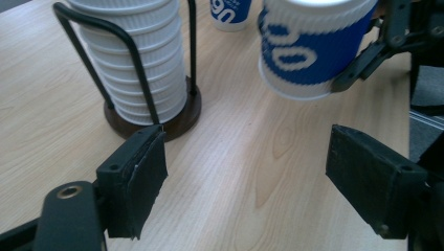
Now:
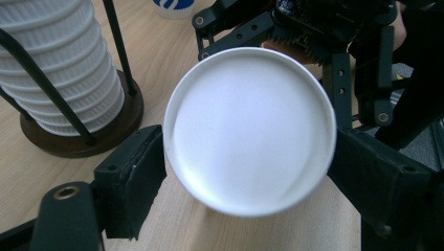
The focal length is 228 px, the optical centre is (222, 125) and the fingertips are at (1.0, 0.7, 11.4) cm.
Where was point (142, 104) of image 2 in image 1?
[200, 103]
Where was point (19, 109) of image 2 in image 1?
[106, 97]
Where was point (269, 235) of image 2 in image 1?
[313, 234]
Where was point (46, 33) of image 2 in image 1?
[151, 38]
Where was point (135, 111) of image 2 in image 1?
[195, 109]
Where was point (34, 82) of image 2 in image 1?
[134, 75]
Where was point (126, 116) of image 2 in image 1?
[187, 112]
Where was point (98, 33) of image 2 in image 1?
[181, 41]
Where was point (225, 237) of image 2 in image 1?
[272, 228]
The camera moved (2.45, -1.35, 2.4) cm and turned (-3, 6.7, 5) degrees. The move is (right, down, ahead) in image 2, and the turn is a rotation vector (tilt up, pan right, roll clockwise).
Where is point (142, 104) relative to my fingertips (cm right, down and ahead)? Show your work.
Same point in image 1: (200, 103)
Lens distortion: small
With the camera's turn undone = (200, 103) rotated by (3, -6.7, -5) degrees = (170, 94)
Shift in x = 170 - 142 = 28 px
Pixels from centre = 170 - 222 = -52 px
Depth = (focal length × move right - pixels from centre × move ahead) / shift = (228 × 2.45 - (-52) × 2.4) / 28 = (558.6 - (-124.8)) / 28 = 683.4 / 28 = 24.4 cm
Right of the camera = (x - centre x) × depth / focal length = (142 - 222) × 24.4 / 228 = -8.6 cm
Down from the camera = (y - centre y) × depth / focal length = (104 - 125) × 24.4 / 228 = -2.2 cm
From the fingertips = (right, down, depth) - fingertips = (-8.6, -2.2, 24.4) - (1.0, 0.7, 11.4) = (-9.6, -2.9, 13.0) cm
Between the fingers? no
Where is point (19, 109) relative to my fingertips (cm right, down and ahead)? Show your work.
Same point in image 1: (106, 97)
Lens distortion: small
With the camera's turn undone = (106, 97) rotated by (3, -6.7, -5) degrees = (66, 95)
Shift in x = 66 - 19 = 47 px
Pixels from centre = 66 - 222 = -156 px
Depth = (focal length × move right - pixels from centre × move ahead) / shift = (228 × 2.45 - (-156) × 2.4) / 47 = (558.6 - (-374.4)) / 47 = 933 / 47 = 19.9 cm
Right of the camera ≈ -17.9 cm
Down from the camera ≈ -1.5 cm
From the fingertips = (right, down, depth) - fingertips = (-17.9, -1.5, 19.9) - (1.0, 0.7, 11.4) = (-18.9, -2.2, 8.5) cm
Between the fingers? no
